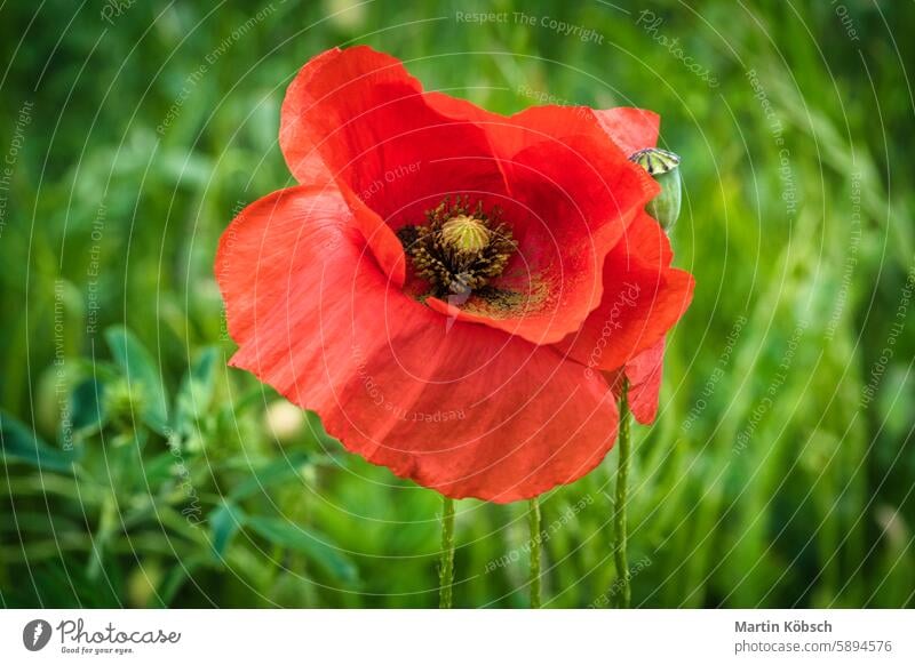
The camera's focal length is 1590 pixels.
What's the z-distance of the green seed capsule at <663, 178> from the camera in cm? -> 28.7 cm.
Let me know the depth of the poppy stem at <622, 502>. I need it in cm. -> 29.5 cm.
Range to the dark flower center at <459, 247> in cm? -> 29.0 cm.
depth check: pixel <178, 543> vs pixel <310, 157>, which is farther -> Pixel <178, 543>.
Is distance camera to pixel <536, 246> smaller than 20 cm? (yes/no) -> No.
What's the distance from my viewpoint to the red poppy flower at <452, 277> in cm? -> 29.7 cm.
From the camera, how far is the red petal at <402, 362> in cm? -> 27.3 cm.
Tell me the distance between the camera and pixel <606, 342>. I need it in cm. -> 27.3 cm.
